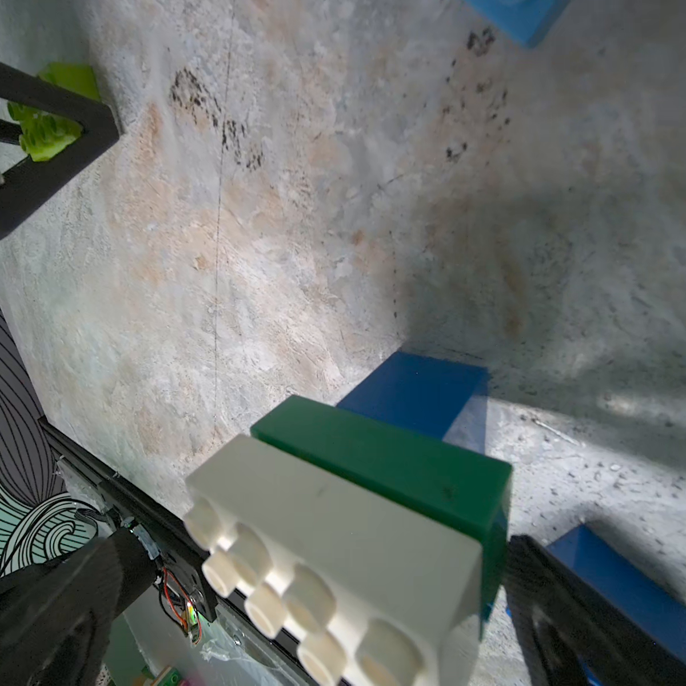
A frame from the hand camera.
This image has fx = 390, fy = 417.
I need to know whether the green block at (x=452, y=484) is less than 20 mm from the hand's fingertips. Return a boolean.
false

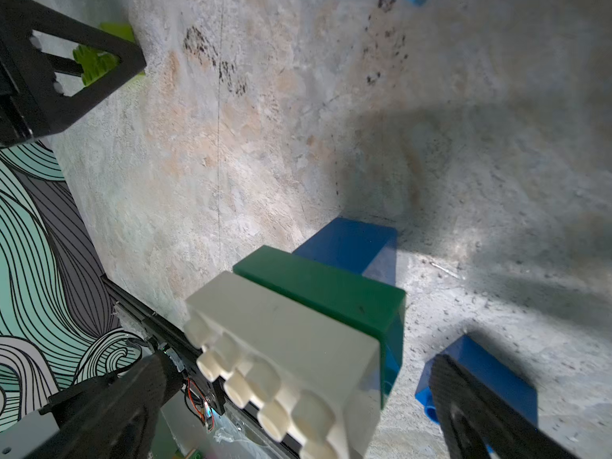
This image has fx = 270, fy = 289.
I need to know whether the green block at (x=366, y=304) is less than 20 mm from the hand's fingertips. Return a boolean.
false

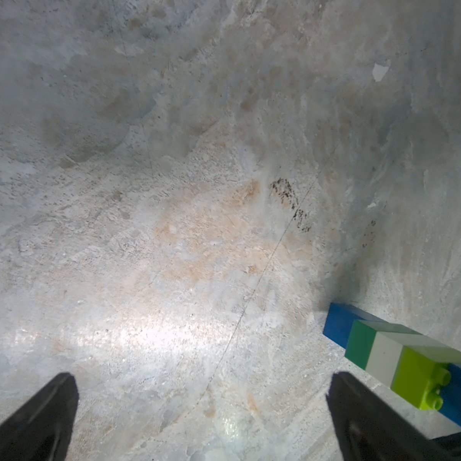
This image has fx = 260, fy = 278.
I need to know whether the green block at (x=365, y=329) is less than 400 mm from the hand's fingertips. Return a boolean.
true

